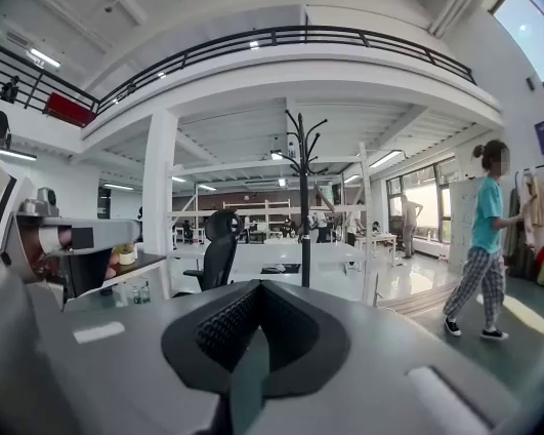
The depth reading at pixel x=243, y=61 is 1.05 meters.
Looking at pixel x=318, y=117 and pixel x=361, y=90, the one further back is pixel x=318, y=117.
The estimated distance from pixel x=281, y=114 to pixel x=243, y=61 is 1.02 meters.
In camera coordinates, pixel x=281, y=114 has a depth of 1.98 meters.
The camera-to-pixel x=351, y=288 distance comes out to 1.41 meters.
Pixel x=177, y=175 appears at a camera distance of 1.40 meters.
